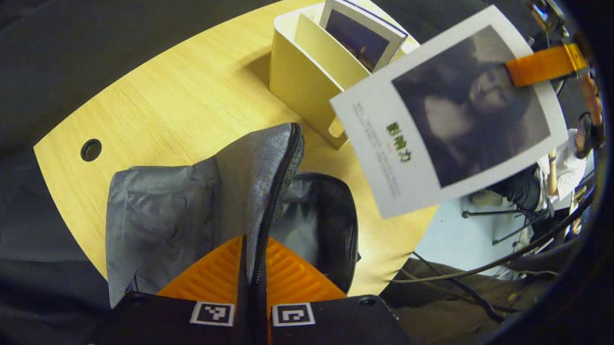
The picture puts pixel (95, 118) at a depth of 0.35 m.
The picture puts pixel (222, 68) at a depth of 0.48 m.
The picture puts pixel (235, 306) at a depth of 0.07 m.
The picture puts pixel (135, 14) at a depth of 0.27 m.
